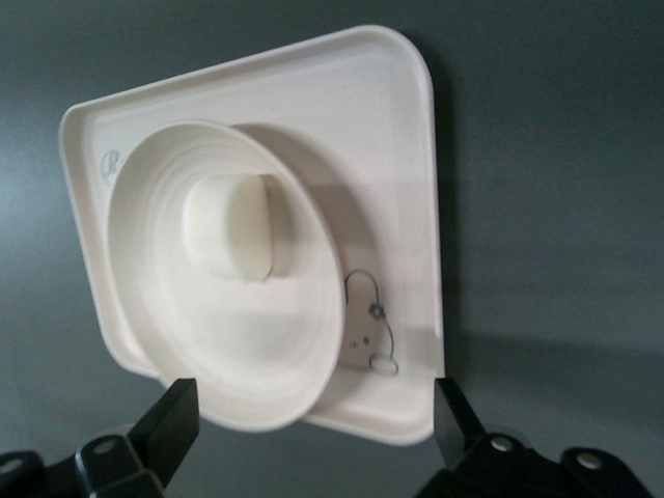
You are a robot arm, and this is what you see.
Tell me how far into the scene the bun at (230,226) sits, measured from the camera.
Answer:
The distance between the lens and the bun at (230,226) is 0.215 meters.
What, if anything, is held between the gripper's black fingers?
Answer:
Nothing, the gripper looks open and empty
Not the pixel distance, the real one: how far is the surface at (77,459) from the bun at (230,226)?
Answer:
The estimated distance from the bun at (230,226) to the surface at (77,459) is 0.132 meters.
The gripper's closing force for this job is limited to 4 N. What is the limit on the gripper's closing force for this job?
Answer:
The closing force is limited to 4 N.
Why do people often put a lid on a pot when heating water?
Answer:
A lid keeps heat in, so the water boils sooner.
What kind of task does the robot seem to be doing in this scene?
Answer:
Arranging or serving food and tableware
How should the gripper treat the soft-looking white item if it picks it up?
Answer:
Grip it gently to avoid squashing it
